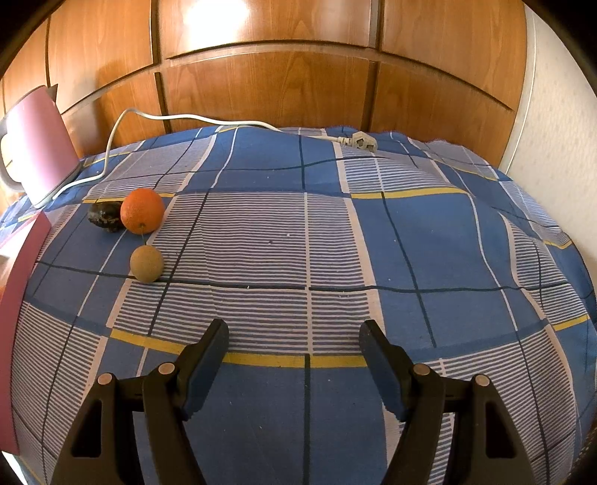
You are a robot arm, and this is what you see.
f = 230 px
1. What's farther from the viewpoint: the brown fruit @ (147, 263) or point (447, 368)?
brown fruit @ (147, 263)
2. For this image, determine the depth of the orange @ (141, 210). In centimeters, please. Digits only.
15.3
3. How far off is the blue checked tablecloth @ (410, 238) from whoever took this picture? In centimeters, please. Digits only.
17.4
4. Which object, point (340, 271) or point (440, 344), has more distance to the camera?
point (340, 271)
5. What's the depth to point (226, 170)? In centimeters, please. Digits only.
24.0
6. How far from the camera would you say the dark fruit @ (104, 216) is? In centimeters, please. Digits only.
15.1
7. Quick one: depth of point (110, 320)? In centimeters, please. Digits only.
11.5
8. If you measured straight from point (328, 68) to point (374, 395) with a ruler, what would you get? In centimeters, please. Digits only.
43.2
